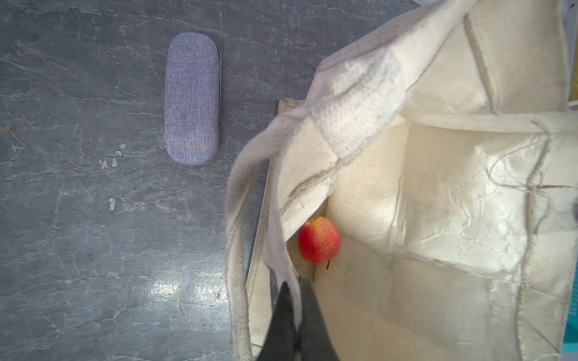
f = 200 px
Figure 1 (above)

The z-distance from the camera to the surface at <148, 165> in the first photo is 265 millimeters.
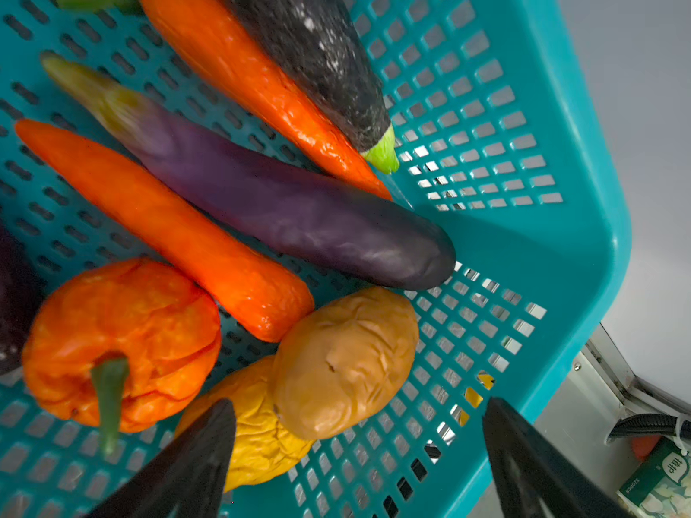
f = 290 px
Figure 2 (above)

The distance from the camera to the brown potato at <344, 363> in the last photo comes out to 120 millimeters.
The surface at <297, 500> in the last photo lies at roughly 173 millimeters from the camera.
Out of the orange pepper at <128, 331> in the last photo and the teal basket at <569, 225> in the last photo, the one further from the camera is the teal basket.
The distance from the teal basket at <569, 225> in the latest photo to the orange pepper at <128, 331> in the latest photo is 194 millimeters.
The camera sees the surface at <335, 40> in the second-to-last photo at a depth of 363 millimeters.
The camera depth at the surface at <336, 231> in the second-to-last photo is 294 millimeters.
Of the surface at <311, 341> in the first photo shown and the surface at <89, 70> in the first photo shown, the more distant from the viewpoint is the surface at <89, 70> in the first photo shown.
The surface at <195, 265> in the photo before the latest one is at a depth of 281 millimeters.
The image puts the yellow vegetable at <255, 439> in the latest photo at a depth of 150 millimeters.
